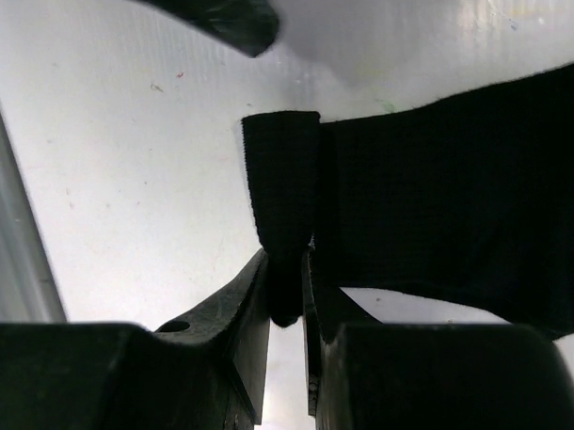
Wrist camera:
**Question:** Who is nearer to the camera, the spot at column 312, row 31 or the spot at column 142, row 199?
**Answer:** The spot at column 312, row 31

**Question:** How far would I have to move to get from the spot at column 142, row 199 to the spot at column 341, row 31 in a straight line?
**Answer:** Roughly 5.1 inches

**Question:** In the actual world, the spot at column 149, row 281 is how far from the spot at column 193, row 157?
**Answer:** Roughly 3.2 inches

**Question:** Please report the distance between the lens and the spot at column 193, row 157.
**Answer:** Roughly 7.0 inches

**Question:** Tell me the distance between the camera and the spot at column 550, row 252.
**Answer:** Roughly 5.2 inches

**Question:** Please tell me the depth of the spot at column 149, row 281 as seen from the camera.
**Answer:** Roughly 8.4 inches

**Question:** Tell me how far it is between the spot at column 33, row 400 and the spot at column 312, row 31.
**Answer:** Roughly 5.7 inches

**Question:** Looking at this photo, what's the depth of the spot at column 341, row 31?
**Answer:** Roughly 5.5 inches

